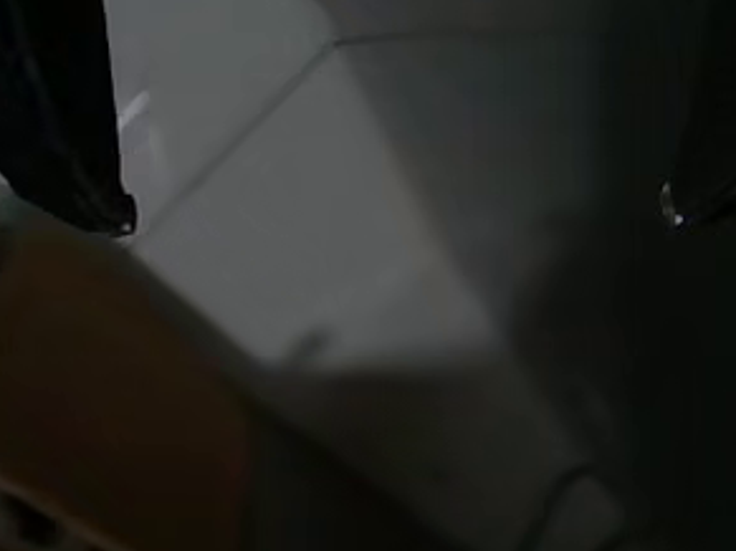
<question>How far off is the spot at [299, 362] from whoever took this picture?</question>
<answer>About 110.0 centimetres.</answer>
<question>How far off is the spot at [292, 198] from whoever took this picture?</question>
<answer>About 99.2 centimetres.</answer>
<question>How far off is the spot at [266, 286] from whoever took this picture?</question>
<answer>About 104.3 centimetres.</answer>
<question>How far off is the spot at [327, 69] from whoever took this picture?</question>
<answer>About 92.2 centimetres.</answer>
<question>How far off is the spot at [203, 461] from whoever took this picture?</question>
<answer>About 86.0 centimetres.</answer>
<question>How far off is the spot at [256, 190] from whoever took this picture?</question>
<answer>About 97.9 centimetres.</answer>
